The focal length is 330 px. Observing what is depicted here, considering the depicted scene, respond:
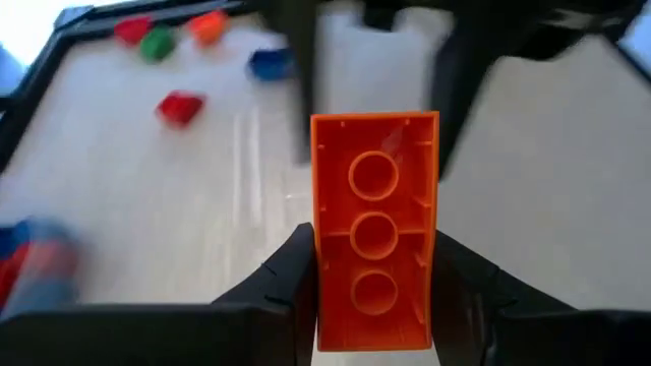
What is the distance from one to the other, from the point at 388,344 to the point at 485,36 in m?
0.106

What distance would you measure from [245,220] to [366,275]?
0.777 ft

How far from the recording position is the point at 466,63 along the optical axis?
11.7 cm

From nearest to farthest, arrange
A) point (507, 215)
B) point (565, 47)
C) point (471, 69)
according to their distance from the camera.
point (471, 69), point (565, 47), point (507, 215)

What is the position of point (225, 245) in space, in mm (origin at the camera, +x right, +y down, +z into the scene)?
(-93, 53, 296)

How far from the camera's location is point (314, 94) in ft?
0.368

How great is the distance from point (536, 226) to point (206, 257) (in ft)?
0.938

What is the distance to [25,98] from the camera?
0.417 m

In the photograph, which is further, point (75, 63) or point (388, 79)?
point (75, 63)

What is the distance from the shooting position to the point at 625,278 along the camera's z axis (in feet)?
0.815

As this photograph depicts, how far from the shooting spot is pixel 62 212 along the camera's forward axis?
0.334m

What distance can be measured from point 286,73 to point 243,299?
0.379 m

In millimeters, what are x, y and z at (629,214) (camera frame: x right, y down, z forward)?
(253, 24, 275)

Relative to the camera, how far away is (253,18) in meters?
0.488

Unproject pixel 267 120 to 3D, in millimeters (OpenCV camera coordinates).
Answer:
(-70, -75, 375)

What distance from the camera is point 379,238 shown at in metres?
0.090

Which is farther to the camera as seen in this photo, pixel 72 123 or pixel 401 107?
pixel 72 123

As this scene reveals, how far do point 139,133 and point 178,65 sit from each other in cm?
12.2

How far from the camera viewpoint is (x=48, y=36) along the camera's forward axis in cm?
49.7

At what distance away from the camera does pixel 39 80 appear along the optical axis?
44.3cm

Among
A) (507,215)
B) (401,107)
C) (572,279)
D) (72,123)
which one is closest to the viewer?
(572,279)

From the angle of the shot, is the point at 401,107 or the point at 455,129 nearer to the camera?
the point at 455,129

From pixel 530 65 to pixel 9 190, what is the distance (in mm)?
605
